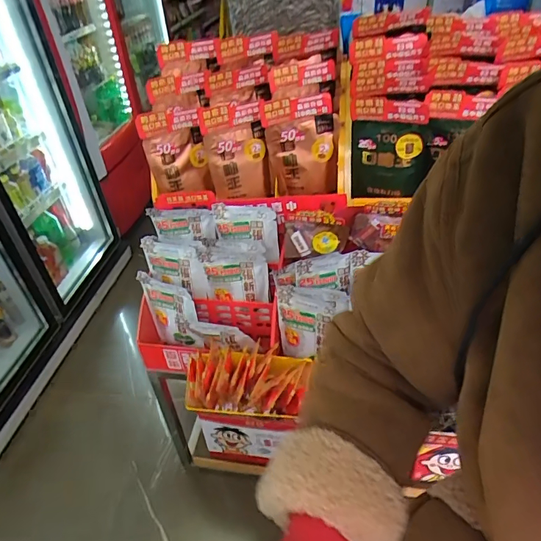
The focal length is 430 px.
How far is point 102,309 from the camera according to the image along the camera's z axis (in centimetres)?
194.3

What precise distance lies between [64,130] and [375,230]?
1.490 metres

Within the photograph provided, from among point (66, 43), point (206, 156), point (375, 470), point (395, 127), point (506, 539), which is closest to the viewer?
point (506, 539)

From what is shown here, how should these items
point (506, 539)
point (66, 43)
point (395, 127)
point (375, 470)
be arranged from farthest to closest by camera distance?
1. point (66, 43)
2. point (395, 127)
3. point (375, 470)
4. point (506, 539)

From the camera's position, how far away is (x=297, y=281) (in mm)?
966

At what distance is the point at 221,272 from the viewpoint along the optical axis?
3.293 ft

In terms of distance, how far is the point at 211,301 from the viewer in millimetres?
1069

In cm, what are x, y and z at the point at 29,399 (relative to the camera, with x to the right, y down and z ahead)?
(-84.4, 45.1, 151.4)

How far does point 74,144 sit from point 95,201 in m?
0.278

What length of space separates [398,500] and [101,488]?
55.38 inches

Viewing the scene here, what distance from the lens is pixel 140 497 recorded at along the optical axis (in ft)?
4.125

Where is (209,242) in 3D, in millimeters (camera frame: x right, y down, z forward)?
(-143, -64, 1011)

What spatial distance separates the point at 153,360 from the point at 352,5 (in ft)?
3.736

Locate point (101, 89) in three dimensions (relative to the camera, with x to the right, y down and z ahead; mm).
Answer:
(-848, -911, 2177)

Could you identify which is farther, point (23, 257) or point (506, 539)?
point (23, 257)

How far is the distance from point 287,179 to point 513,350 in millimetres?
888

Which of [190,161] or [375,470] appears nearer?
[375,470]

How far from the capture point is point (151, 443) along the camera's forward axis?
5.104 ft

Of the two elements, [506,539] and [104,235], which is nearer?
[506,539]

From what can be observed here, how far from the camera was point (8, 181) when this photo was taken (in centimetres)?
159.7

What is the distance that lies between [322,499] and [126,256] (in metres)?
2.019

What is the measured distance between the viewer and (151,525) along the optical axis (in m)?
1.219

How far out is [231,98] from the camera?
3.275 ft
